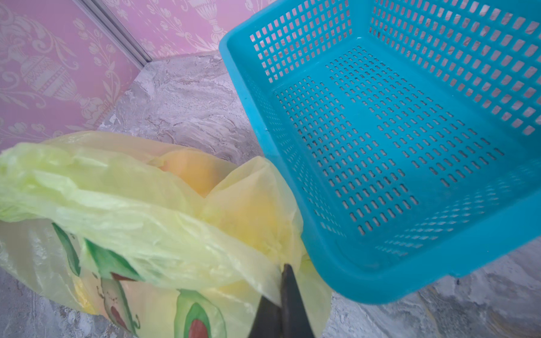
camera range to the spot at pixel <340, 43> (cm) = 34.5
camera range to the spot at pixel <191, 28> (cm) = 51.5
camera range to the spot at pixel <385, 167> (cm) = 23.7
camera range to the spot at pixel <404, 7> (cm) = 25.4
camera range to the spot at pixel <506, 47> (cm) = 17.7
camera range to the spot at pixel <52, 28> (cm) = 49.2
